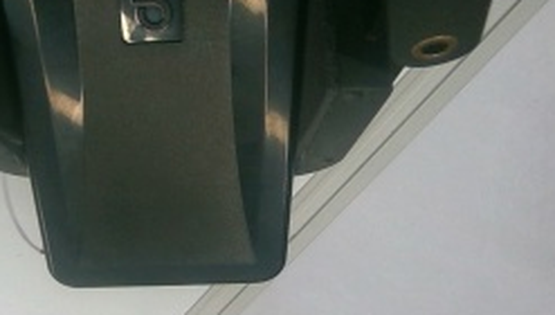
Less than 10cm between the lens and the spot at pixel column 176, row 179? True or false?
True.
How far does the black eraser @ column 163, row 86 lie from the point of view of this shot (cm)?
7.5
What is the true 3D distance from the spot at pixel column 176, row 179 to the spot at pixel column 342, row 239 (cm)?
12.4
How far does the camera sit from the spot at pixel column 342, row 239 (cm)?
19.5
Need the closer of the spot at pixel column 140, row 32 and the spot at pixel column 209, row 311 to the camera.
spot at pixel column 140, row 32
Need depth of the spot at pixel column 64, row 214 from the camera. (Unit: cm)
8.2
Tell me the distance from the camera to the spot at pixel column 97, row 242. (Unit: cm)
8.4
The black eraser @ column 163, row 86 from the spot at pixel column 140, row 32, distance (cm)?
0.9
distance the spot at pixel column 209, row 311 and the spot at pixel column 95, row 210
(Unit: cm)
11.7
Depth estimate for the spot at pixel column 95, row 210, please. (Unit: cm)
8.2
